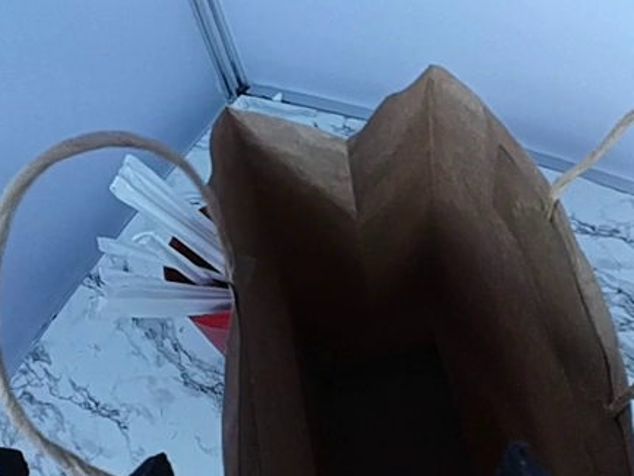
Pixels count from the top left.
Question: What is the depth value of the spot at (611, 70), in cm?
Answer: 44.8

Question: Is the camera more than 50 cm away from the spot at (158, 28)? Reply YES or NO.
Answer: YES

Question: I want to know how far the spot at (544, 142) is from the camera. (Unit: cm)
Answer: 57.4

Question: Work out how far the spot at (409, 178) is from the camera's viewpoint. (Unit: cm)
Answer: 24.5

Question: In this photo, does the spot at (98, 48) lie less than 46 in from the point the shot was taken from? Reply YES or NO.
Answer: YES

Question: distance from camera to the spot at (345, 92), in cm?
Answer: 69.8

